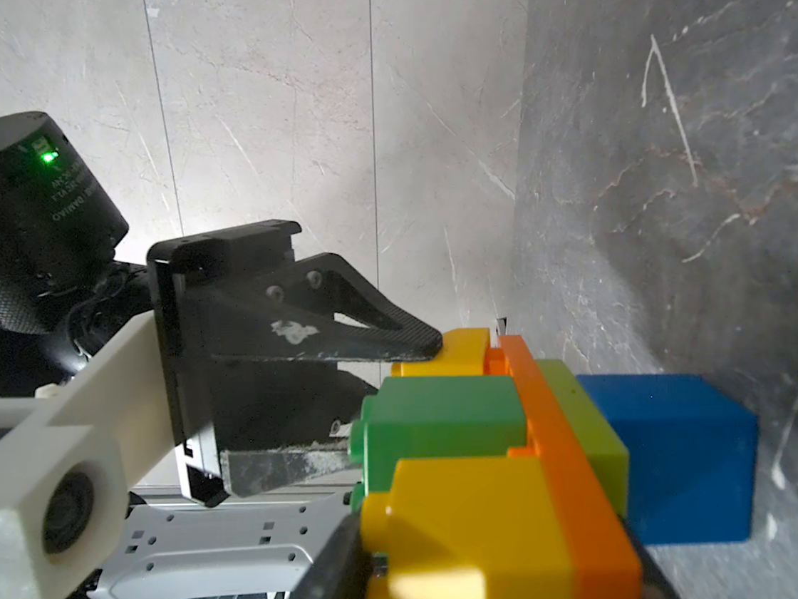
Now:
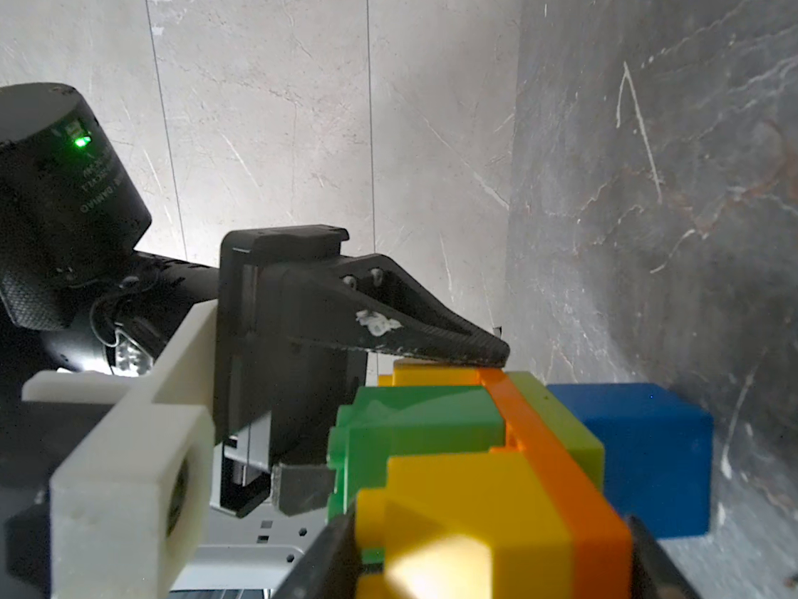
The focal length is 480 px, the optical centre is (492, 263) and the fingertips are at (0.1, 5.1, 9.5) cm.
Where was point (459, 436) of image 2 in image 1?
[477, 435]
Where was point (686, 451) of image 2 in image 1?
[729, 454]
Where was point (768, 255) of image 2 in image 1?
out of view
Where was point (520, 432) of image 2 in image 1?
[540, 432]
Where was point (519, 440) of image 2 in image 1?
[537, 442]
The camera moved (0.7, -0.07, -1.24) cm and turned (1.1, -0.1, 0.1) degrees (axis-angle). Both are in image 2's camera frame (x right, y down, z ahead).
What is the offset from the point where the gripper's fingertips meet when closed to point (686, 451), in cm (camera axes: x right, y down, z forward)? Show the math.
In image 1: (729, 454)
Lens distortion: small
Without the rotation = (729, 454) rotated by (-1.1, 0.1, -0.1) degrees = (732, 465)
Disparity in x = 732 - 686 = 46 px
Pixels from centre = 732 - 492 = 240 px
Depth = (focal length × move right - pixels from centre × move ahead) / disparity = (480 × 0.7 - 240 × (-1.24)) / 46 = (336 - (-297.6)) / 46 = 633.6 / 46 = 13.8 cm
Right of the camera ≈ 5.6 cm
Down from the camera ≈ 5.0 cm
Offset = (right, down, depth) - fingertips = (5.6, 5.0, 13.8) - (0.1, 5.1, 9.5) = (5.5, -0.1, 4.3) cm
If I closed now, would that point be between the fingertips? no
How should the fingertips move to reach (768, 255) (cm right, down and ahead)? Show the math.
In image 1: out of view, so can't triangulate
Depth ≈ 11.1 cm
Right of the camera = (x - centre x) × depth / focal length = (768 - 492) × 11.1 / 480 = 6.4 cm
Down from the camera = (y - centre y) × depth / focal length = (255 - 263) × 11.1 / 480 = -0.2 cm
Offset = (right, down, depth) - fingertips = (6.4, -0.2, 11.1) - (0.1, 5.1, 9.5) = (6.3, -5.3, 1.6) cm
If I closed now, would that point be between the fingertips? no
